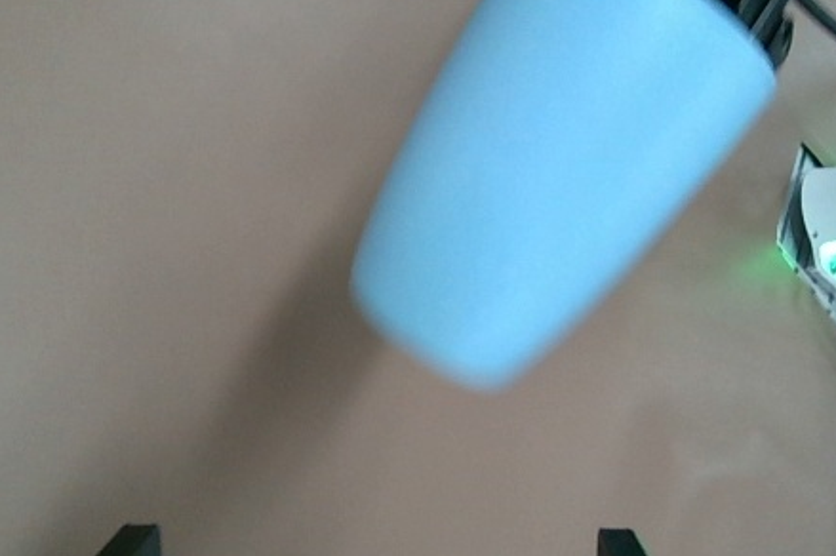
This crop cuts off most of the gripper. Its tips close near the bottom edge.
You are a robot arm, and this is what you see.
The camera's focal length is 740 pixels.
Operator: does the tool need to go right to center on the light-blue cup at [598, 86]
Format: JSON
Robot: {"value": true}
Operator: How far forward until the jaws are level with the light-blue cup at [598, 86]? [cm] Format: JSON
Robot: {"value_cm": 9.0}
